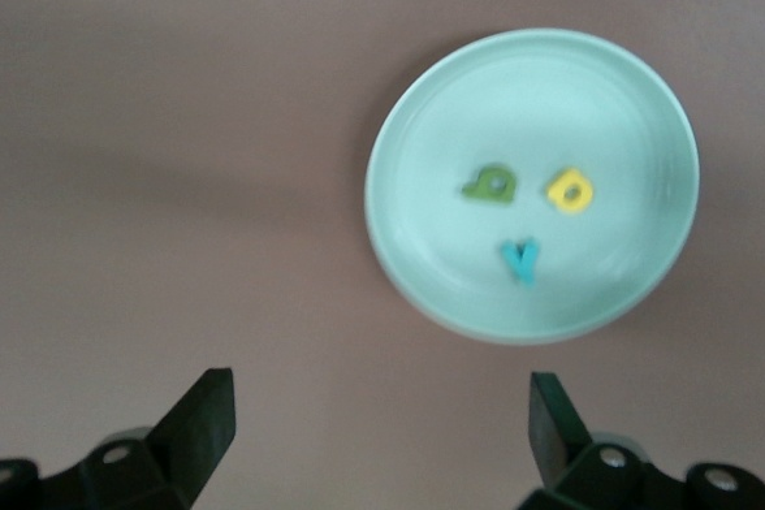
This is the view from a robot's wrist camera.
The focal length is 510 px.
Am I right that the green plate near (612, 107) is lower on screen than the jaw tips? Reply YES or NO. NO
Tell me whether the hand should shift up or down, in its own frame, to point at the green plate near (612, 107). Up
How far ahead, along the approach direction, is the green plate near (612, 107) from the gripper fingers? Roughly 5.8 in
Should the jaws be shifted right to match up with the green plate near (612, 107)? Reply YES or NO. YES
